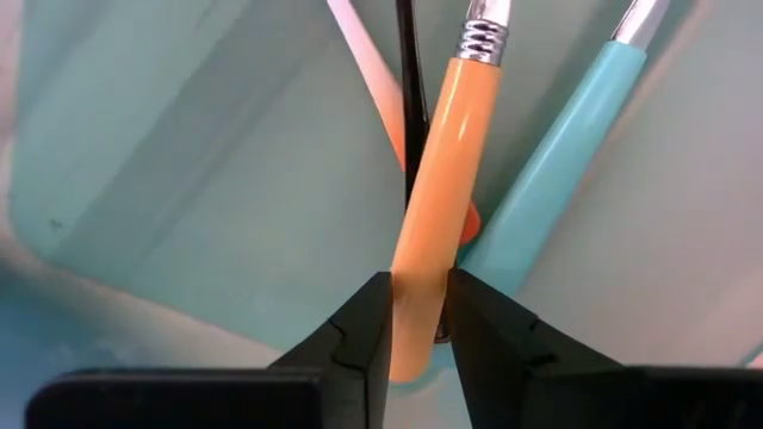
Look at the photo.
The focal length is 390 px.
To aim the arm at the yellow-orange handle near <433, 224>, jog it 0.2 centimeters right and 2.0 centimeters up.
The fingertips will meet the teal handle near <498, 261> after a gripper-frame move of 2.3 centimeters right, 0.5 centimeters up and 0.6 centimeters forward.
